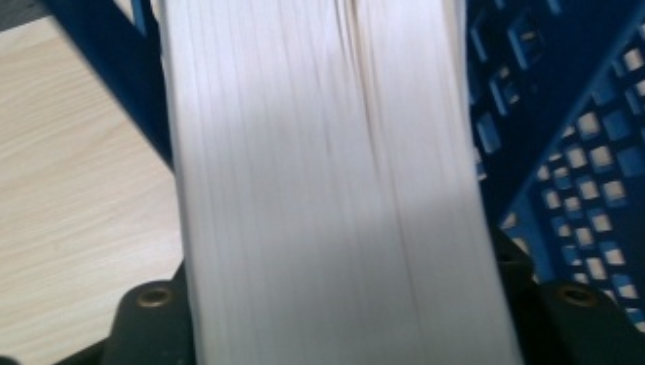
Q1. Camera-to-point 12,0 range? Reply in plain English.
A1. 112.8 centimeters.

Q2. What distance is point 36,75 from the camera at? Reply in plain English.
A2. Roughly 31.2 centimeters from the viewpoint.

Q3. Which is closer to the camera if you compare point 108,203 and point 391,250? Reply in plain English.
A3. Point 391,250, it seems.

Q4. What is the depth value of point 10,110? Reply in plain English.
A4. About 30.5 centimeters from the camera.

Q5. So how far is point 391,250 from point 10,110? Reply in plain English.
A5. I get 34.5 centimeters.

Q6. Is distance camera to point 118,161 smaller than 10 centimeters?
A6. No

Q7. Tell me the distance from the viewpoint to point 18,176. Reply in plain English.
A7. Roughly 29.5 centimeters.

